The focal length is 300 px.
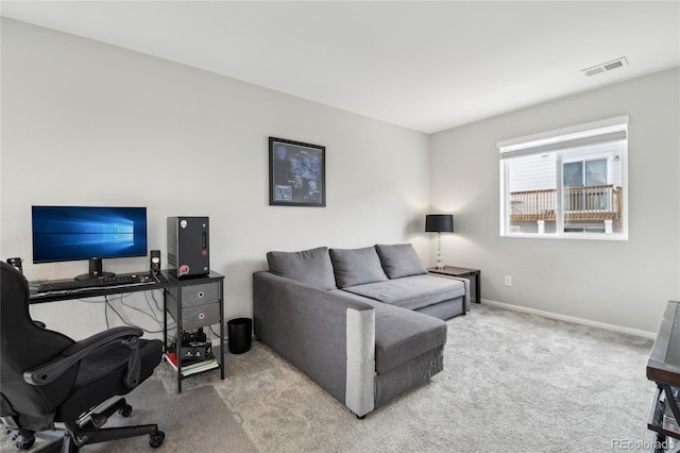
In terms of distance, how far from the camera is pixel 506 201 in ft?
13.4

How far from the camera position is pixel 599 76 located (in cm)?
294

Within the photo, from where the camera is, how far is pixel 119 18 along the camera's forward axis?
6.82 ft

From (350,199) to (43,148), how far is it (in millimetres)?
2823

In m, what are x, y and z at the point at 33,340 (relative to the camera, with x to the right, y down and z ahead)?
(-1.20, 0.45, 1.19)

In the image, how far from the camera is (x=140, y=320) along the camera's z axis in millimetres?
2459

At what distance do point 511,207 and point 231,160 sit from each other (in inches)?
140

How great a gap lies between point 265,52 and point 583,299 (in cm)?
409

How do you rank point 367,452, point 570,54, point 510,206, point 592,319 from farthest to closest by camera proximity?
point 510,206
point 592,319
point 570,54
point 367,452

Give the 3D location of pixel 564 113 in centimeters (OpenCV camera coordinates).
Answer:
(254, -128, 344)

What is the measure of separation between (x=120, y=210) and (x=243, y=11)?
1.63 metres

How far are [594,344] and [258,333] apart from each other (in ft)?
10.3

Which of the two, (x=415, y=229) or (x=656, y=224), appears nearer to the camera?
(x=656, y=224)

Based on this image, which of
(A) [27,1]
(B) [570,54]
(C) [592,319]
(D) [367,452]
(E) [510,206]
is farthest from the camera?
(E) [510,206]

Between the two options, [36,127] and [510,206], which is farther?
[510,206]

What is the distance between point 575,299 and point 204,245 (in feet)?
12.8

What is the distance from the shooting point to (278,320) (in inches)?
99.3

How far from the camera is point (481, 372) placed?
7.59ft

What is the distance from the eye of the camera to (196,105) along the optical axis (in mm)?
2723

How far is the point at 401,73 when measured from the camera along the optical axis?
288 centimetres

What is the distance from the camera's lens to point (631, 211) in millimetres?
3037

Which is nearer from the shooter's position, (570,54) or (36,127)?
(36,127)

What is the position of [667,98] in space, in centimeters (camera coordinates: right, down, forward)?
(304, -119, 282)
